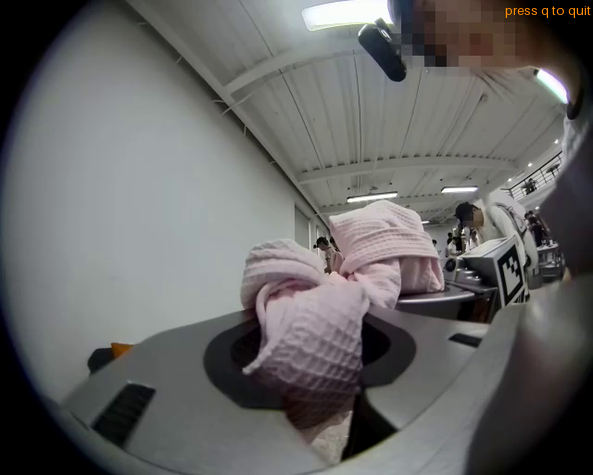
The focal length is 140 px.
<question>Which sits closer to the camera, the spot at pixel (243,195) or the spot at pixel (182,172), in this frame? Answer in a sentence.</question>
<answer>Of the spot at pixel (243,195) and the spot at pixel (182,172), nearest the camera position is the spot at pixel (182,172).</answer>
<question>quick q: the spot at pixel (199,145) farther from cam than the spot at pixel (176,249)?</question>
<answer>Yes.</answer>
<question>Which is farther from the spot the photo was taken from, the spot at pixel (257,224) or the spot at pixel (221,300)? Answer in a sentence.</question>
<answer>As for the spot at pixel (257,224) and the spot at pixel (221,300), the farther away is the spot at pixel (257,224).</answer>
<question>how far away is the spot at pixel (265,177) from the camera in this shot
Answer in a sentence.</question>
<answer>The spot at pixel (265,177) is at a depth of 79.2 in.</answer>
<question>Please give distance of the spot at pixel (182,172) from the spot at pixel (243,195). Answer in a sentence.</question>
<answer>The estimated distance from the spot at pixel (243,195) to the spot at pixel (182,172) is 29.2 in.</answer>
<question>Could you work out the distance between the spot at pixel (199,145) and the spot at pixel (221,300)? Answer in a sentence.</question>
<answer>Measured point to point, the spot at pixel (199,145) and the spot at pixel (221,300) are 58.2 in apart.</answer>
